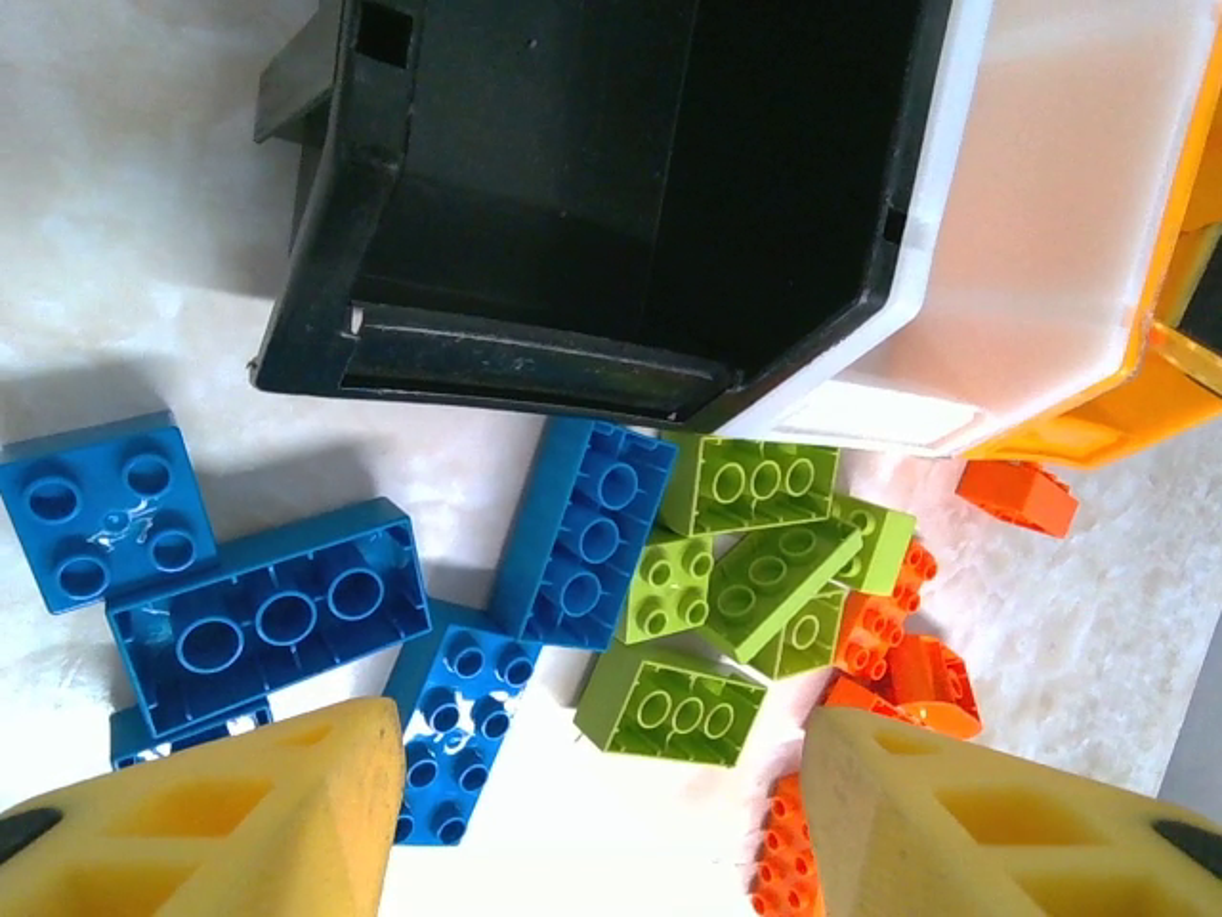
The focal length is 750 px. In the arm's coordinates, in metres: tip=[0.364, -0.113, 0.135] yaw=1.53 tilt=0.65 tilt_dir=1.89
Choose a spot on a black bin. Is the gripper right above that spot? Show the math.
Black bin: pixel (497, 362)
Spot straight below the gripper: (350, 523)
Error right in the picture ≈ 0.026 m
Error up in the picture ≈ 0.038 m
Picture right, in the arm's axes = (cos(yaw), sin(yaw)) = (cos(1.53), sin(1.53)) = (0.041, 0.999)
Picture up, in the arm's axes = (-sin(yaw), cos(yaw)) = (-0.999, 0.041)
Move = error right × picture right + error up × picture up = 0.026 × (0.041, 0.999) + 0.038 × (-0.999, 0.041) = (-0.037, 0.028) m
Target = tip + move = (0.364, -0.113) + (-0.037, 0.028) = (0.327, -0.085) m
Distance to move = √((-0.037)² + 0.028²) = 0.046 m
Lined up (within 0.02 m)? 0.046 ≥ 0.02, so no
